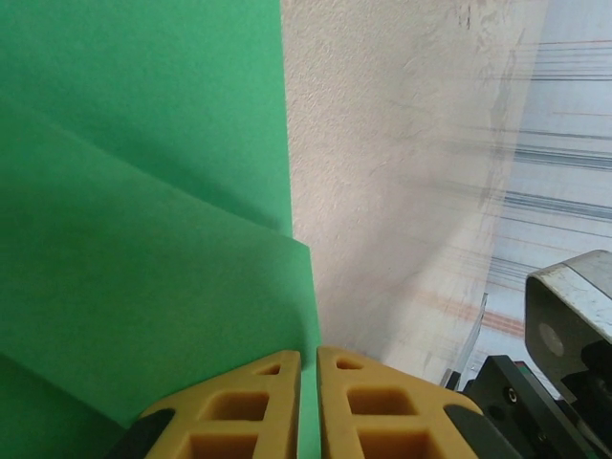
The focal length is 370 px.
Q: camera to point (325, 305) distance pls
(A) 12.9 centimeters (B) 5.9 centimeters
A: (A) 12.9 centimeters
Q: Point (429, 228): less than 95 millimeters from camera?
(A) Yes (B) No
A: (B) No
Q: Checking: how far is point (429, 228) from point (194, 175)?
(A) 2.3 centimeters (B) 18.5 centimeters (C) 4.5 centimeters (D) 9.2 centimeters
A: (B) 18.5 centimeters
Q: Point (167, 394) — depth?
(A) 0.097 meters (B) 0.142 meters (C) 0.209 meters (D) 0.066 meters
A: (D) 0.066 meters
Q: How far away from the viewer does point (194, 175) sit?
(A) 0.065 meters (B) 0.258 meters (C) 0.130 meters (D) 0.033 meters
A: (A) 0.065 meters
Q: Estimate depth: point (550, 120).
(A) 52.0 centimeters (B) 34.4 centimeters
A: (A) 52.0 centimeters
